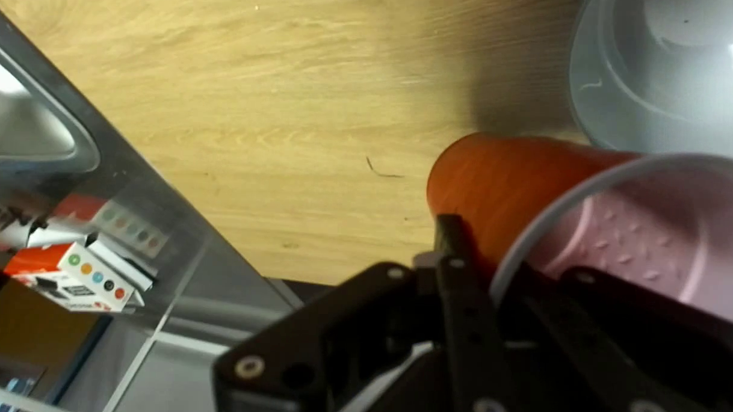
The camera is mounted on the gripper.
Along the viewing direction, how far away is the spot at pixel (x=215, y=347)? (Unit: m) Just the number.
1.232

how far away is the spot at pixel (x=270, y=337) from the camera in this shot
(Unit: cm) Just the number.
9.6

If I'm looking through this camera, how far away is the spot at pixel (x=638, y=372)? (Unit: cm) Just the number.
7.8

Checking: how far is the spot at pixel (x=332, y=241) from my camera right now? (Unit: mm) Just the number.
563

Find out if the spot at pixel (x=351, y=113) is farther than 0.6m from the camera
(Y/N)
N

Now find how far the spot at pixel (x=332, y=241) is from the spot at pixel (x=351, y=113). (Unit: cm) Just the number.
23.3

